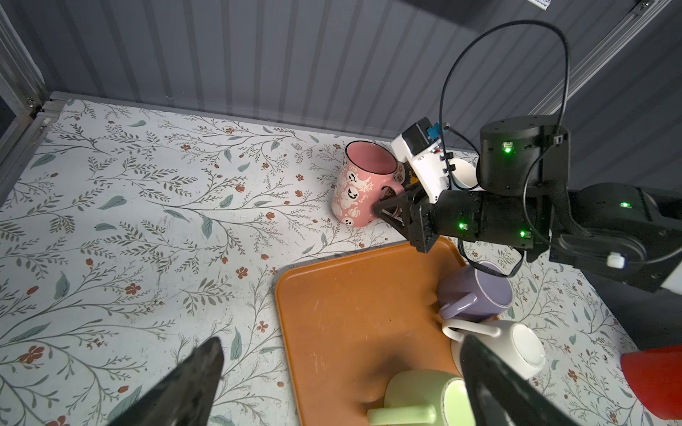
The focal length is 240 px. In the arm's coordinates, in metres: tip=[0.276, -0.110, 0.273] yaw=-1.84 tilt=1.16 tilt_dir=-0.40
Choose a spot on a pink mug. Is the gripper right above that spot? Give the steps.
Pink mug: pixel (356, 192)
Going straight down, the gripper lands at: (277, 398)
Error right in the image ≈ 0.076 m
Error up in the image ≈ 0.246 m
Image right, in the arm's axes = (cos(yaw), sin(yaw)) = (cos(-1.84), sin(-1.84)) = (-0.266, -0.964)
Image up, in the arm's axes = (-sin(yaw), cos(yaw)) = (0.964, -0.266)
Move = error right * image right + error up * image up = 0.076 * (-0.266, -0.964) + 0.246 * (0.964, -0.266) = (0.217, -0.139) m
New position = tip + move = (0.276, -0.110) + (0.217, -0.139) = (0.493, -0.249) m
Length of the move = sqrt(0.217^2 + (-0.139)^2) = 0.258 m
Lined up (within 0.02 m)? 0.258 >= 0.02, so no
